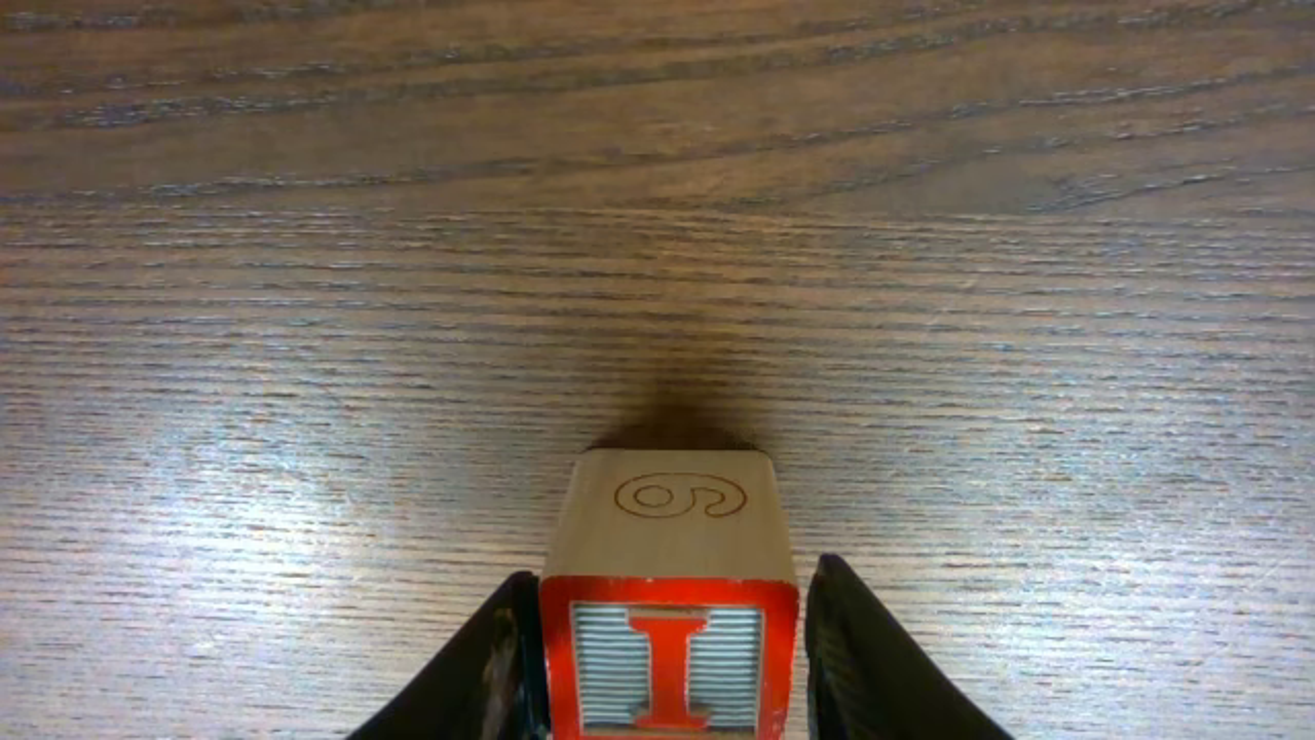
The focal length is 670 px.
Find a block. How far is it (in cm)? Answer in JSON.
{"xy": [668, 593], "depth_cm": 7.8}
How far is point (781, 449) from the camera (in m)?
0.103
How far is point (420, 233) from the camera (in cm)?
9.4
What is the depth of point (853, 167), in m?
0.087
